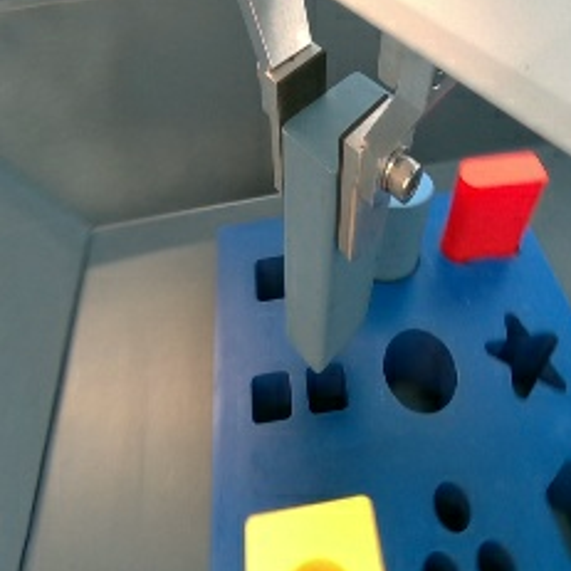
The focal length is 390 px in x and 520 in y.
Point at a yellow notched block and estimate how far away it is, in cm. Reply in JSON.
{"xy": [329, 545], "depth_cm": 14.0}
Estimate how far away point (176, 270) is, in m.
0.335
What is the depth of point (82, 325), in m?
0.310
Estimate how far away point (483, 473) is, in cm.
19.8
